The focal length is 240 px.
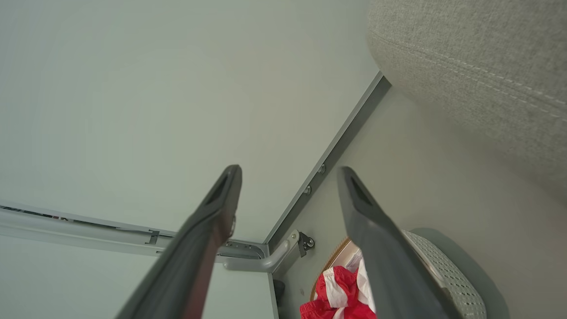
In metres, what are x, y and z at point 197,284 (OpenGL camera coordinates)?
(-0.024, -0.035, -0.067)

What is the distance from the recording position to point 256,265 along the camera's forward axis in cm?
84.9

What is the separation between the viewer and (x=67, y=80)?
505 mm

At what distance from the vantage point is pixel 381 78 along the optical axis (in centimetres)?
66.5

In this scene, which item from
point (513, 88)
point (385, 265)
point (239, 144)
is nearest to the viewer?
point (385, 265)

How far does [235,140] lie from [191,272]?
639 millimetres

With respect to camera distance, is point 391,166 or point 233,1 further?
point 391,166

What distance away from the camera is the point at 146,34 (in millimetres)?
492

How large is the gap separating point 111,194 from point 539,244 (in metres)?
0.96

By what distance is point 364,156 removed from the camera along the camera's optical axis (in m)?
0.72

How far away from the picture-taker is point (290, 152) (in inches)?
29.63

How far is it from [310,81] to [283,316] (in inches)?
31.42

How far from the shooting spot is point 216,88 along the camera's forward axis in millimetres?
593

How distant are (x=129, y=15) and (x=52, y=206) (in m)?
0.61

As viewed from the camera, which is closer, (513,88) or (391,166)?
(513,88)

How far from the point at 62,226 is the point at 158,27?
641mm

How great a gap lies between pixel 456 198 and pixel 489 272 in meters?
0.13

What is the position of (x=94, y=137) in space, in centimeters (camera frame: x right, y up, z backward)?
(-48.0, 5.7, -59.4)

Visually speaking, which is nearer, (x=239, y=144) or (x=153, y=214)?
(x=239, y=144)

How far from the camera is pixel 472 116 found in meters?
0.20

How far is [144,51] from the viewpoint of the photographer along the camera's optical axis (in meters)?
0.51

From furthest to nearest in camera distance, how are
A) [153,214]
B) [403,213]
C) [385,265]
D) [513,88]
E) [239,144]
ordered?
[153,214] → [239,144] → [403,213] → [513,88] → [385,265]

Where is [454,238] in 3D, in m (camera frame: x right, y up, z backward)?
(0.318, -0.146, -0.445)
